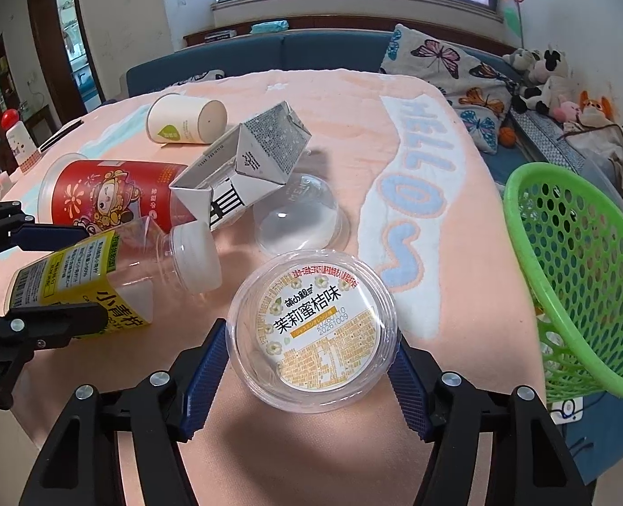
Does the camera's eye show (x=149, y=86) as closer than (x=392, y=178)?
No

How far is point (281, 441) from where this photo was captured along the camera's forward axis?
0.343 feet

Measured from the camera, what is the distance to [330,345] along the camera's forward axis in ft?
0.35

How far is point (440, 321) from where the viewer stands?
14.0cm

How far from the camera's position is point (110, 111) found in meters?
0.53

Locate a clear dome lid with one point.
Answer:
(303, 224)

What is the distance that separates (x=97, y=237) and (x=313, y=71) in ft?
1.76

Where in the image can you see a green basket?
[581,287]

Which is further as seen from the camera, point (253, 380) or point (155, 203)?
point (155, 203)

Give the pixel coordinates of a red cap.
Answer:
(10, 119)

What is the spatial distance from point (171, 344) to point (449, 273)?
17.3cm

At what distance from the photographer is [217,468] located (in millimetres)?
94

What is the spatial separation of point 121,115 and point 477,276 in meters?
0.71

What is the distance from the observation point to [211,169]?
0.14m

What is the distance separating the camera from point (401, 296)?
0.15 metres

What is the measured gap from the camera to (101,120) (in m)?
0.49

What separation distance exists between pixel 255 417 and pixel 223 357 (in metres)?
0.04

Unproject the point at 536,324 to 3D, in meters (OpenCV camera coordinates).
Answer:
(0.145, 0.046, 0.130)

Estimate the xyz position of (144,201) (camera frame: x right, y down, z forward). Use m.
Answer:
(-0.103, -0.032, 0.147)

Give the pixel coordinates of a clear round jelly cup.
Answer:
[312,331]

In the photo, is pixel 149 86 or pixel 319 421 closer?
pixel 319 421
